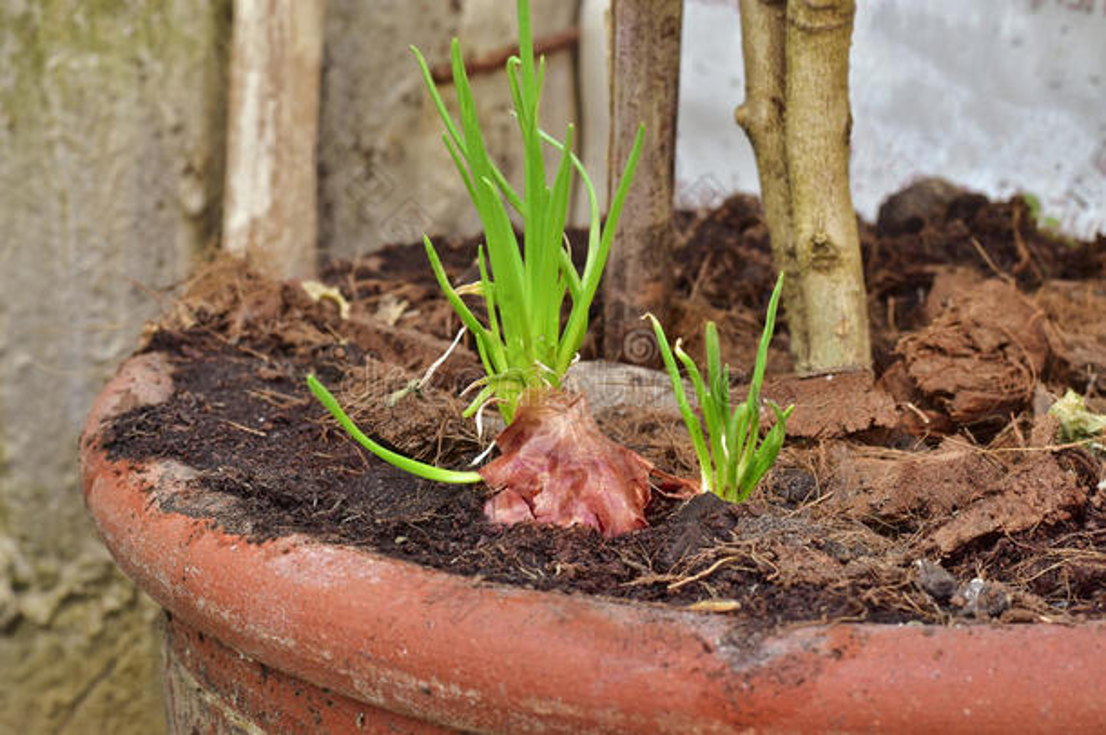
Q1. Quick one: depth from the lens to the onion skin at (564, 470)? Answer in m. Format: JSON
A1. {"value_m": 0.567}

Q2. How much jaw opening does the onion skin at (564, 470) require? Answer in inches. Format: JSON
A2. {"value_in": 2.0}

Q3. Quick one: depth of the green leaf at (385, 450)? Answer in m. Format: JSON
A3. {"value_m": 0.543}

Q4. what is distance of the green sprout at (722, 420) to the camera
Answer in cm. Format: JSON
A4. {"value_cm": 57.1}

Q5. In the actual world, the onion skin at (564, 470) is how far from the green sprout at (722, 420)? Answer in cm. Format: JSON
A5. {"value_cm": 5.2}

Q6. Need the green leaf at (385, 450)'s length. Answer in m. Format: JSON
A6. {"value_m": 0.060}

